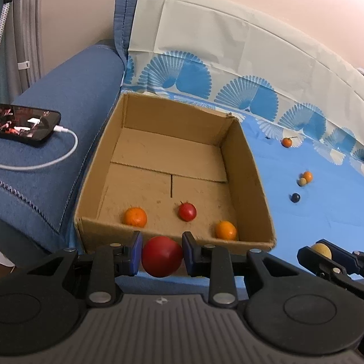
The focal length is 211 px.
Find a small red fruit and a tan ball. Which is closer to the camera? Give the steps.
Small red fruit: at (188, 211), depth: about 37.0 cm
Tan ball: at (302, 182), depth: about 55.8 cm
Comparison: 37.0 < 55.8
Closer: small red fruit
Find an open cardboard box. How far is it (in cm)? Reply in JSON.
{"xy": [250, 177], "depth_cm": 37.6}
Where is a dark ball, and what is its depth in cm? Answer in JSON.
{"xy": [295, 197], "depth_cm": 50.4}
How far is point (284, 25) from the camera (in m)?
0.52
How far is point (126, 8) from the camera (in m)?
0.52
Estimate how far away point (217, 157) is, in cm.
51.7
